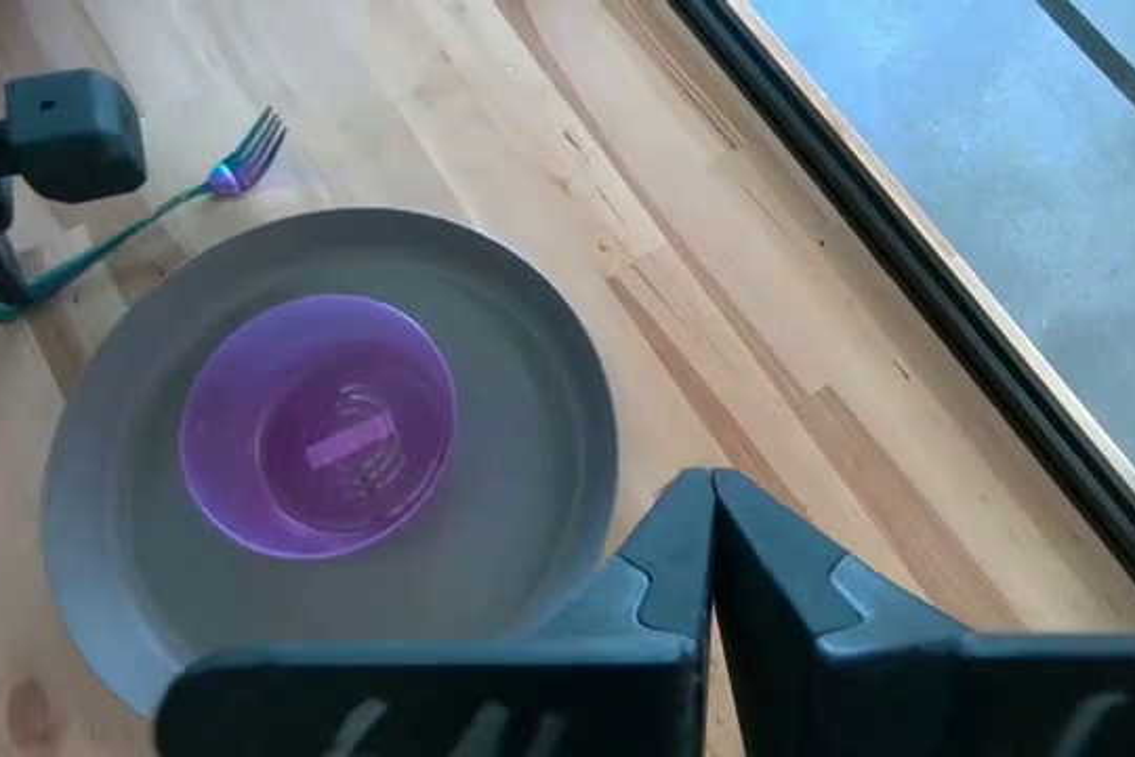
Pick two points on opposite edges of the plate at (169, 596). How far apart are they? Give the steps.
Real size ≈ 26.8 cm
Edges: (43, 505), (605, 380)
Size in the image = √((605 - 43)² + (505 - 380)²) = 576 px
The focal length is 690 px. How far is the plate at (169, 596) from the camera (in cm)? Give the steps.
Distance = focal length × real size / size in the image = 690 × 26.8 / 576 = 32.1 cm
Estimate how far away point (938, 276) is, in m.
0.388
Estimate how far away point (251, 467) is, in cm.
33.6
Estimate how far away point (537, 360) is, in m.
0.367
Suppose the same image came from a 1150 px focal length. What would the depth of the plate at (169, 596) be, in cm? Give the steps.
Distance = focal length × real size / size in the image = 1150 × 26.8 / 576 = 53.5 cm
